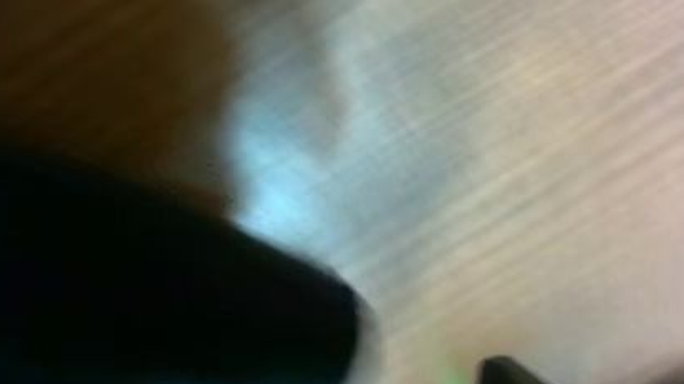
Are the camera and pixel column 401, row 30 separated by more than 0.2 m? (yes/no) no
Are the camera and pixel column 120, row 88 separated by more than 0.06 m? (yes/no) yes
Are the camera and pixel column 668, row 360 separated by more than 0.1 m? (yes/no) yes
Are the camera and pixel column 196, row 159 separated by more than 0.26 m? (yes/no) no
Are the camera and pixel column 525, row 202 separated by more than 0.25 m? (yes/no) no
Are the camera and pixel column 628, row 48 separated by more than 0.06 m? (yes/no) yes
